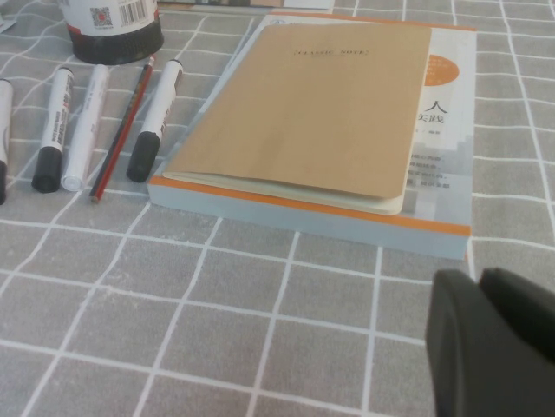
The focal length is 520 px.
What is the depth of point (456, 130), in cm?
34.2
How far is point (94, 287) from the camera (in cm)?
27.7
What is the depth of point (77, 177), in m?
0.329
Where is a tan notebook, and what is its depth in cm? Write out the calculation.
Pixel: (313, 117)
Edge pixels: (222, 90), (415, 122)
Span in the image = sqrt((415 - 222)^2 + (122 - 90)^2) = 196 px
Real span ≈ 13.5 cm
Depth = focal length * real span / span in the image = 520 * 13.5 / 196 = 35.8 cm
